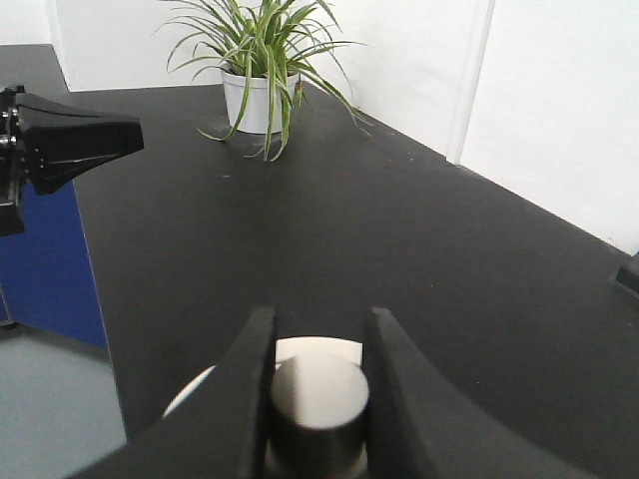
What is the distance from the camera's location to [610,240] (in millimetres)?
792

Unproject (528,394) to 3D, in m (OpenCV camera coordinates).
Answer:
(0.207, 0.174, 0.504)

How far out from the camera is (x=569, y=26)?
30.92 inches

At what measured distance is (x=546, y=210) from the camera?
88.4 cm

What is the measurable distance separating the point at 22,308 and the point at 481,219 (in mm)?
1404

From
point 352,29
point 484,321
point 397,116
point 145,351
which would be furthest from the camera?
point 352,29

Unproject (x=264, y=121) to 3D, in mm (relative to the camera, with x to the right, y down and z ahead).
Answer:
(-137, -231, 1105)

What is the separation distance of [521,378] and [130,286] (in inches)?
18.27

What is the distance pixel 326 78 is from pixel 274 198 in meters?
0.748

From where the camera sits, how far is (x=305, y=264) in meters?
0.677

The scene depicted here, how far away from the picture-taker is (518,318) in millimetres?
609

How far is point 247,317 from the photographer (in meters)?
0.573

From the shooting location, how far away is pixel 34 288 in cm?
145.0

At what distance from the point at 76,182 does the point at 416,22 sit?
0.776 metres

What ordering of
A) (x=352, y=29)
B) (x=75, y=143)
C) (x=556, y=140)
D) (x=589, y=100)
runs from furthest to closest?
(x=352, y=29) → (x=556, y=140) → (x=589, y=100) → (x=75, y=143)

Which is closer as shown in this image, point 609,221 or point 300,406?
point 300,406

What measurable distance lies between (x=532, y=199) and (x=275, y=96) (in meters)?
0.528

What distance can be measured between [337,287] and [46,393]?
1.186m

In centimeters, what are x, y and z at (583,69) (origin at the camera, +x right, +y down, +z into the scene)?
(40.5, -24.2, 77.9)

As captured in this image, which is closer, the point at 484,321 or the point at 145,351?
the point at 145,351

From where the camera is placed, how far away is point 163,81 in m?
1.403

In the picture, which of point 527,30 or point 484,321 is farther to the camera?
point 527,30

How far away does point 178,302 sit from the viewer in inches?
23.18
